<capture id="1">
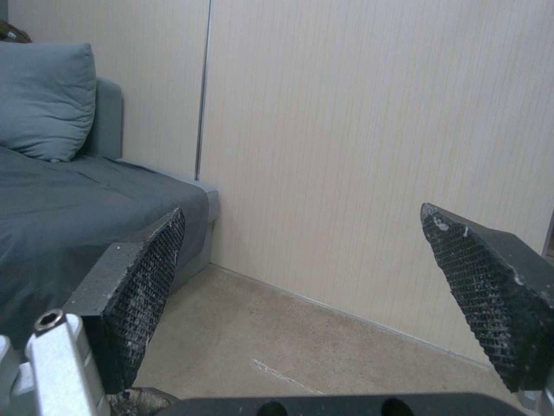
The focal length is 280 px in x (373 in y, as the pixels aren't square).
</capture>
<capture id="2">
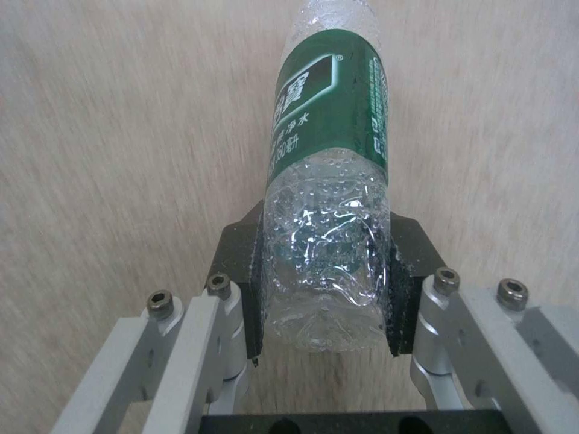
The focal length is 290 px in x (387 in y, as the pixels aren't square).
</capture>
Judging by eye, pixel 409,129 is 0.224 m from the camera.
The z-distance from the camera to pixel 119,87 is 0.202 m.
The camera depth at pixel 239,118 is 0.203 m.
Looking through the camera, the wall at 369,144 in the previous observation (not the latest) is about 1.078 m away.
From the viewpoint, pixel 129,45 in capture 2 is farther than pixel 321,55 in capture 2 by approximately 0.093 m.
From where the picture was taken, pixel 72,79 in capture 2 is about 0.200 m away.
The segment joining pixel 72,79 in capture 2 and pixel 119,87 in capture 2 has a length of 0.032 m.
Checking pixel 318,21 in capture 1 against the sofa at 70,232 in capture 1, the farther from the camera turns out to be pixel 318,21 in capture 1.
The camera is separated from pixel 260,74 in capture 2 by 0.227 m.
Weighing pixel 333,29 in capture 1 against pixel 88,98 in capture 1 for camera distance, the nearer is pixel 333,29 in capture 1.
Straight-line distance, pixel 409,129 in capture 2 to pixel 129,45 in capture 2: 0.220 m.
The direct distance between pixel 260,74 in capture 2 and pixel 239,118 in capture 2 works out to 0.041 m.
